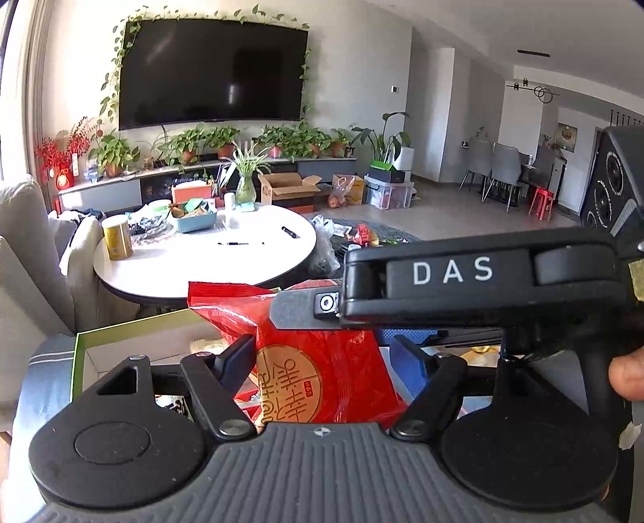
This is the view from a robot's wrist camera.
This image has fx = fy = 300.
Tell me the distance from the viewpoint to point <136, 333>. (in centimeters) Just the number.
29.8
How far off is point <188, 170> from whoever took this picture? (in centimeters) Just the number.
199.0
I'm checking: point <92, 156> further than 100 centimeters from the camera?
yes
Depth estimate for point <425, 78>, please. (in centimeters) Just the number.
342.1
